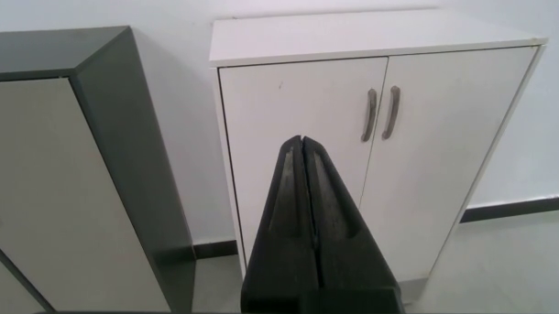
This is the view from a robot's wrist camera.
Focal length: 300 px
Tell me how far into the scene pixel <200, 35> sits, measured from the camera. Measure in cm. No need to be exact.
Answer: 61 centimeters.
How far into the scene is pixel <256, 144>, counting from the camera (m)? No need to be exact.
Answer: 0.46 meters.
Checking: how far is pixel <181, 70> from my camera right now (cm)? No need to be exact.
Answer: 64 centimeters.
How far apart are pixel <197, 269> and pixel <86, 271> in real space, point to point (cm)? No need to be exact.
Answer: 42 centimeters.
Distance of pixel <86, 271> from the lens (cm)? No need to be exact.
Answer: 57 centimeters.
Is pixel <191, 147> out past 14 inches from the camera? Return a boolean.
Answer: True
